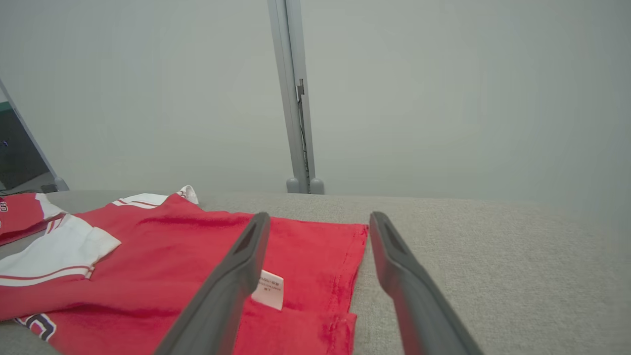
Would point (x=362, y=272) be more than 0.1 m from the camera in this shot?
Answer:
Yes.
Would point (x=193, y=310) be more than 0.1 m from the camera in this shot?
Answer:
No.
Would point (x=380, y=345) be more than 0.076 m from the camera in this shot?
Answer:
Yes.
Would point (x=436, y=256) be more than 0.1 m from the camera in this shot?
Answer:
Yes.
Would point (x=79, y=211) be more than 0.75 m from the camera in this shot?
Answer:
No.
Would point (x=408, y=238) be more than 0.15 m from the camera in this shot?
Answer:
Yes.
